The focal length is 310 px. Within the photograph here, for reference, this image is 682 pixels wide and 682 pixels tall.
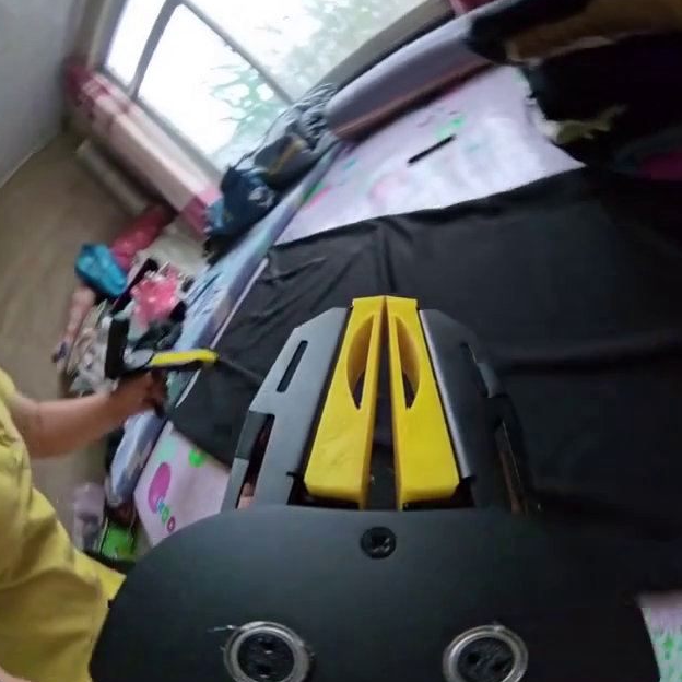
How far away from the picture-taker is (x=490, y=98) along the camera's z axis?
0.57 meters

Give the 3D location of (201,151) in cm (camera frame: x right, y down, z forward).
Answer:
(-127.3, -159.9, 223.1)

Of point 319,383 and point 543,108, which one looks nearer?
point 319,383

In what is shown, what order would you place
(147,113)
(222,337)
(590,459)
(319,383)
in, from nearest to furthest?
(319,383) < (590,459) < (222,337) < (147,113)

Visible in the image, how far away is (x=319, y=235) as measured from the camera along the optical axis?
0.74 m

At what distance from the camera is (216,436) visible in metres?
0.53

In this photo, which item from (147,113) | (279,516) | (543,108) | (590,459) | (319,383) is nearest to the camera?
(279,516)

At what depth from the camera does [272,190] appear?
130.8 centimetres

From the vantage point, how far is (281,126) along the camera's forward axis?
115.9cm

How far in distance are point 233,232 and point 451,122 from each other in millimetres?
1079

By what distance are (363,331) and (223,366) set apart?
0.66m

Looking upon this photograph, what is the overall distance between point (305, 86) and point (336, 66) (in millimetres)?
377

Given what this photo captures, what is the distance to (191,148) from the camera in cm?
217.3

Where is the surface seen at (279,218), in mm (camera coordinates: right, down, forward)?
(-237, -447, 1073)

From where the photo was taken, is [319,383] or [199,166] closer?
[319,383]

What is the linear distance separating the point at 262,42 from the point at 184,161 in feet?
3.94

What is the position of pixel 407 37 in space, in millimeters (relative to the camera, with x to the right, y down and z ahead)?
(270, -1411, 966)

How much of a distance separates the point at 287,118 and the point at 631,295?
1452 millimetres

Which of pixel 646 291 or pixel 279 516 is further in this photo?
pixel 646 291

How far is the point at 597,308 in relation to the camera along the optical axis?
20.8 cm

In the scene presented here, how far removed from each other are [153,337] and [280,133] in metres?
1.02

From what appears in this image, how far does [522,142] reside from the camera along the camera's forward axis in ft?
1.27

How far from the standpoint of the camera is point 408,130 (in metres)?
0.82
